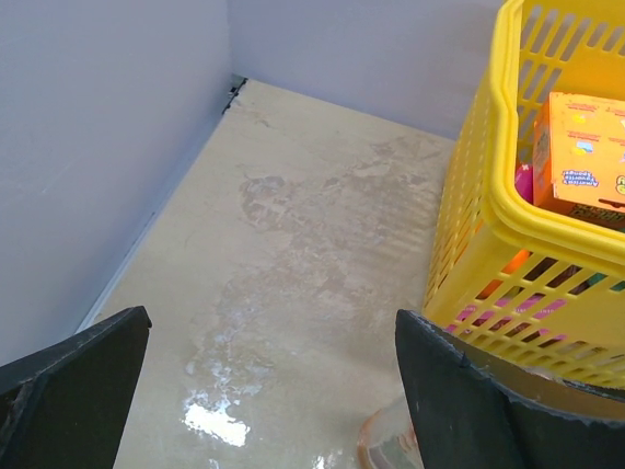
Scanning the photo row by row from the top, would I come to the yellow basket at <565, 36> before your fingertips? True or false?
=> True.
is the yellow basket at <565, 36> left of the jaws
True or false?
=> false
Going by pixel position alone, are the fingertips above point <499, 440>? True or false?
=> True.
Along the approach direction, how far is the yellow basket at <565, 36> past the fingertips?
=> Approx. 0.348 metres.
